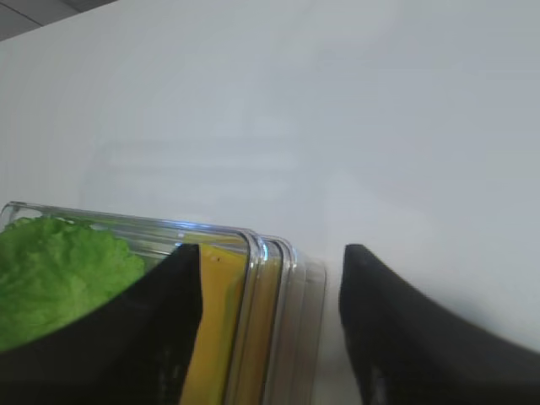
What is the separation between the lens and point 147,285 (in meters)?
0.09

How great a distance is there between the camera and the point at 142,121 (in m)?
0.32

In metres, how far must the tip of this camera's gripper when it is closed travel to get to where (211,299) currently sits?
0.07

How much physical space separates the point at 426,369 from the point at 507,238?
0.436 ft

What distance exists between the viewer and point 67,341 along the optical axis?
6.7 cm

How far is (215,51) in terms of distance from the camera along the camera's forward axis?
0.30m

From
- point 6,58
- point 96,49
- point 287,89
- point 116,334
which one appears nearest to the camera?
point 116,334

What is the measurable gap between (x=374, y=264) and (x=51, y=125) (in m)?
0.39

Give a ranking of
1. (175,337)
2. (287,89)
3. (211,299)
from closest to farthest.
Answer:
(175,337)
(211,299)
(287,89)

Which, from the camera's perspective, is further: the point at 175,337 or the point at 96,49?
the point at 96,49

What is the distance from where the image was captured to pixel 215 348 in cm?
16.1

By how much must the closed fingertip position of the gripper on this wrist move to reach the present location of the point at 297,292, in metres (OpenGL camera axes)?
(0.012, -0.021, -0.062)

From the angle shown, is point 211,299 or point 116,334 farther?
point 211,299

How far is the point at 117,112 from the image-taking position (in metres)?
0.34

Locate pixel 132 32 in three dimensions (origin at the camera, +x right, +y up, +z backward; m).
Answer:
(-0.122, 0.136, -0.360)

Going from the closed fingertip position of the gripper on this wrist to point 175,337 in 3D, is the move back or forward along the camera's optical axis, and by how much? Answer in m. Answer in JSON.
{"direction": "back", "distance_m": 0.026}

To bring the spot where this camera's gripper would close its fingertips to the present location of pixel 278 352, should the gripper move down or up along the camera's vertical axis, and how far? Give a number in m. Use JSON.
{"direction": "down", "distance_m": 0.041}

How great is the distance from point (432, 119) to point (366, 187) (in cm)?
4.5

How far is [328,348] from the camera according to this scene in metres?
0.20

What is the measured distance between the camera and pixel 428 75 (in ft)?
0.68

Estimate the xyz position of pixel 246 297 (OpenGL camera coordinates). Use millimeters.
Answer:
(-9, -39, -150)

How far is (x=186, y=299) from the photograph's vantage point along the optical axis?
105mm

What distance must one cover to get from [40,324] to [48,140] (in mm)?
202

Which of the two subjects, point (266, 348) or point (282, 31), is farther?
point (282, 31)

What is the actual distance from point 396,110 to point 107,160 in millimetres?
233

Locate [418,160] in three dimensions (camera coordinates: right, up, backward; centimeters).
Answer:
(7.0, 1.4, -19.9)

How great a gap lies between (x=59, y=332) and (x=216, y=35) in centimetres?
26.6
